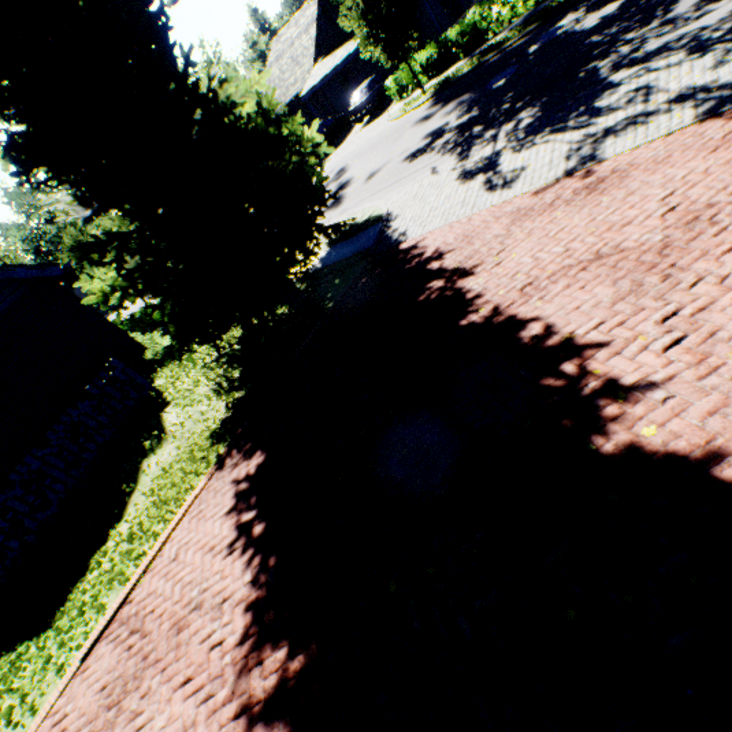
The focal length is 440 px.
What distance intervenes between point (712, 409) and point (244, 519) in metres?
5.57

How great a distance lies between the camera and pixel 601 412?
4.02m

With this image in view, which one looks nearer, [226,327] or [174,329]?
[174,329]

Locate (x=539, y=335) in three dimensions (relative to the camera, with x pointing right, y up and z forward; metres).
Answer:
(2.15, 0.38, 5.34)

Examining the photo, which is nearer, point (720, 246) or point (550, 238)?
point (720, 246)

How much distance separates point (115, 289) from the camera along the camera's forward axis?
30.5 feet

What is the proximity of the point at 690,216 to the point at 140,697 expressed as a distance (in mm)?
8549

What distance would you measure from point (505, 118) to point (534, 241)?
7315 millimetres

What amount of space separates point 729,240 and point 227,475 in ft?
25.0

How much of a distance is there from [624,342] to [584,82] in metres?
9.51

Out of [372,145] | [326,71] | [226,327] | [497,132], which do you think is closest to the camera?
[226,327]

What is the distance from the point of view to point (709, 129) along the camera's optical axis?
6565mm

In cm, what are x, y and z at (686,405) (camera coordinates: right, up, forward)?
(266, -32, 358)

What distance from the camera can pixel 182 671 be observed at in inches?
192

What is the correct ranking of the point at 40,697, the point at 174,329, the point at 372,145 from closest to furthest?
the point at 40,697 → the point at 174,329 → the point at 372,145

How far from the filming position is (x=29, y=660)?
7.00m

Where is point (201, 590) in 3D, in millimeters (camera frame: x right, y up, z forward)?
(-2072, -2829, 5683)

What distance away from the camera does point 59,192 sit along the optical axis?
395 inches

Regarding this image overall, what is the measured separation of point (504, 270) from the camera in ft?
23.2

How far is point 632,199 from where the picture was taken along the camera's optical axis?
6.39 m

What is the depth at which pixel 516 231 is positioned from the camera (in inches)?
309

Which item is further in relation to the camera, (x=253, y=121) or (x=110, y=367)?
(x=110, y=367)

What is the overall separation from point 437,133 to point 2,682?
17957 millimetres
